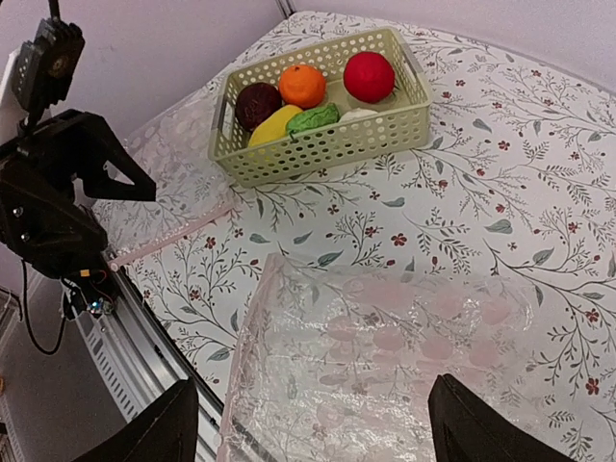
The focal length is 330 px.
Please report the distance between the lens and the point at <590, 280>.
26.6 centimeters.
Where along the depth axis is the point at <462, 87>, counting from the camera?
44.4 centimeters.
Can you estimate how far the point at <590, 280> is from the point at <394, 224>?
24.6 centimeters.
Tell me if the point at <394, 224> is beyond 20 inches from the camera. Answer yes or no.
No.
